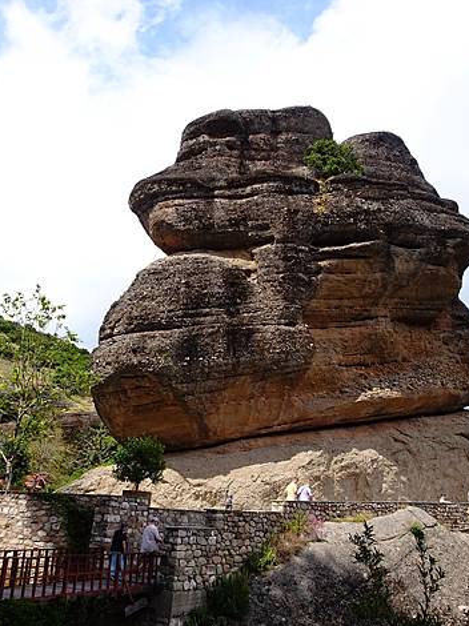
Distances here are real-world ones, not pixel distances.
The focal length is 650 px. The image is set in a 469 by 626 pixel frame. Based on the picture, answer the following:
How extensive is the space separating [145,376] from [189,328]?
7.59 ft

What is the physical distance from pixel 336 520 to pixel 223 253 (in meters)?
11.4

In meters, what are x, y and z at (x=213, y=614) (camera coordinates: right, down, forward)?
(-0.48, 7.00, 14.87)

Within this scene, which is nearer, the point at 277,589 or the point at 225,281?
the point at 277,589

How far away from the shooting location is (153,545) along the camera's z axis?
14.9m

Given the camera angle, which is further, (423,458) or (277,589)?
(423,458)

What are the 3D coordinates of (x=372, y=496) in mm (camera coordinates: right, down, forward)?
(4992, 6633, 23330)

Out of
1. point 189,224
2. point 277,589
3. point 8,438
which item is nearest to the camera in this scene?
point 277,589

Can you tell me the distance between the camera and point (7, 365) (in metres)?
54.9

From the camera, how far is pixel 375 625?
1511 cm

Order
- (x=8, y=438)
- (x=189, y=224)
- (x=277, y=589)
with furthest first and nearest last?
(x=189, y=224) > (x=8, y=438) > (x=277, y=589)

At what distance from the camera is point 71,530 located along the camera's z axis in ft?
55.1

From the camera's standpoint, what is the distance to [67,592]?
505 inches

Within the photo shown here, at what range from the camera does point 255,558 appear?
54.5 feet

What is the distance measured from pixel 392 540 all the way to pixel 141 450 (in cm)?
801

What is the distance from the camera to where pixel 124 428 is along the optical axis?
2398 cm

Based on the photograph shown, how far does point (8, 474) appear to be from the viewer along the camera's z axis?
2068 cm

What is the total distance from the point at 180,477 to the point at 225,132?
588 inches

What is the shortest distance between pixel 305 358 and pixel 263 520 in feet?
25.3

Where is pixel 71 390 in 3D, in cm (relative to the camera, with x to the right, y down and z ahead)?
(-574, 274, 2264)

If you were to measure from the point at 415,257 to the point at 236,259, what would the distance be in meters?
7.02

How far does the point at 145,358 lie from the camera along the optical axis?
22.9m
